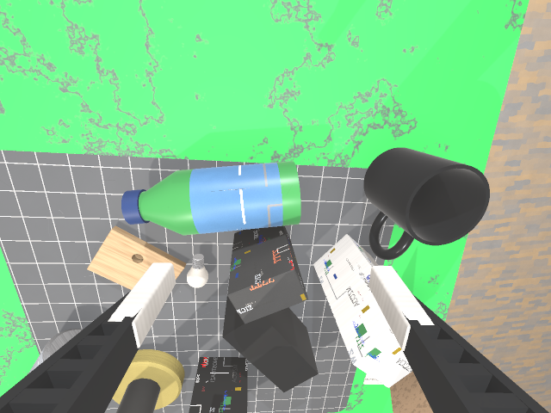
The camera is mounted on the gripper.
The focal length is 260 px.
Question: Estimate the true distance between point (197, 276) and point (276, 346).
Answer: 107 mm

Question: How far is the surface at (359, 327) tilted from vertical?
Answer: 0°

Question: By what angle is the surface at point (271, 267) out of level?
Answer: 90°

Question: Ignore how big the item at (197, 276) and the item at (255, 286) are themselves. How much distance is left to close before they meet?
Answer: 38 mm

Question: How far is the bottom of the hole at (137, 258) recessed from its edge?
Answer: 7 mm

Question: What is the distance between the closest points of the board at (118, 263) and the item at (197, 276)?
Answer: 5 mm

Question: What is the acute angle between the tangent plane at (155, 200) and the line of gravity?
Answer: 49°

